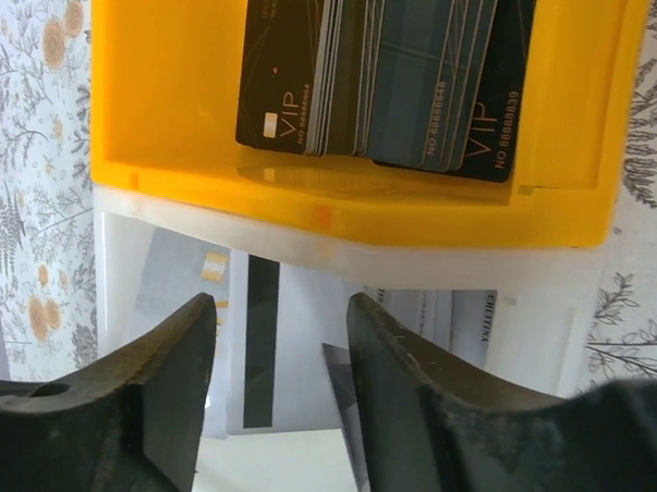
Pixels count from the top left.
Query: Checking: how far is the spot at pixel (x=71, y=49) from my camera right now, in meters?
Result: ~0.342 m
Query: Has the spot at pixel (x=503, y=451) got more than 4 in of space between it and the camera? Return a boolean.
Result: False
